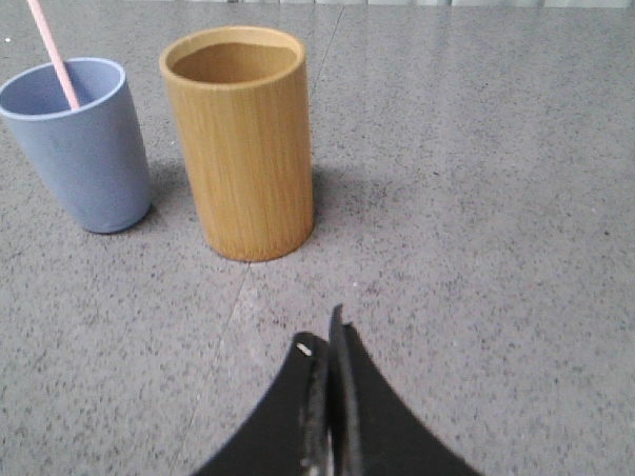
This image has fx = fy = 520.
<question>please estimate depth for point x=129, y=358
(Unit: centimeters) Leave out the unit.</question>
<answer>30.2</answer>
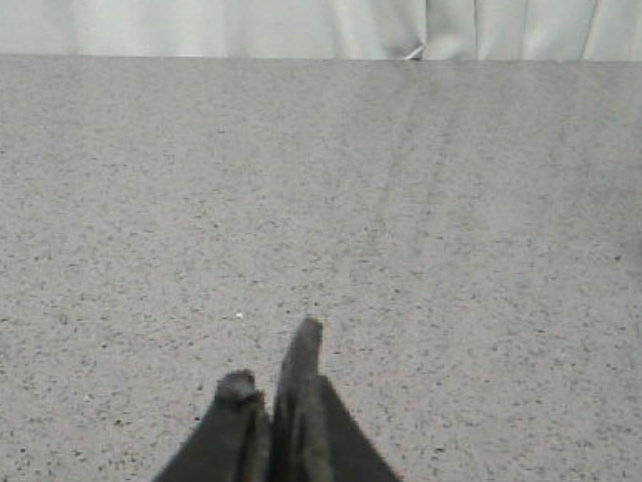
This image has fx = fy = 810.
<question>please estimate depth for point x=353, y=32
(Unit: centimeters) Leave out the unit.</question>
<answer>82.0</answer>
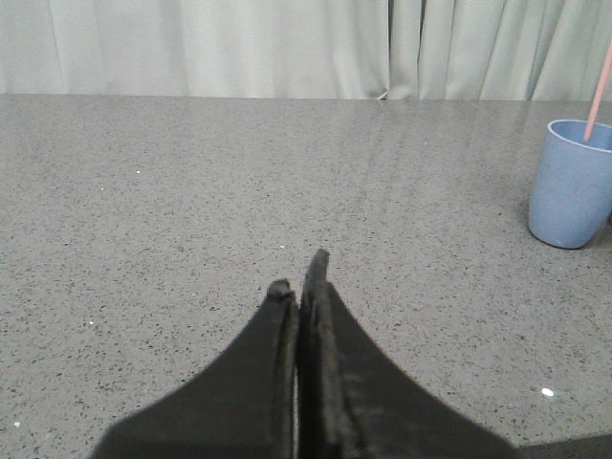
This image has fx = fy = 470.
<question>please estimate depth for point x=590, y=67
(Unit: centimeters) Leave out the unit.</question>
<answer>88.6</answer>
